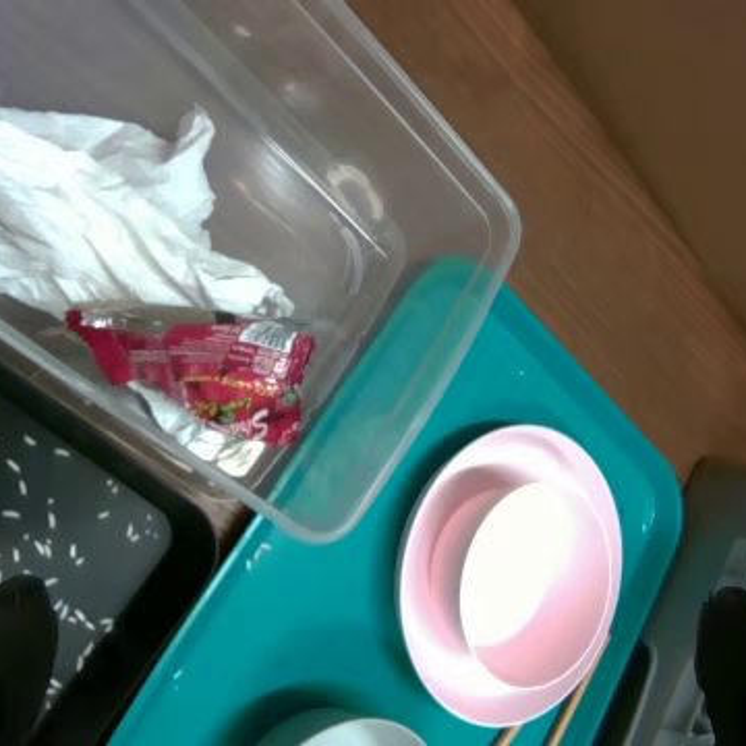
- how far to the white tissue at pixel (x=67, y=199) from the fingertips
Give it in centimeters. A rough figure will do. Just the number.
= 24
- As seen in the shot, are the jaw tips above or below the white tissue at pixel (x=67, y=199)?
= below
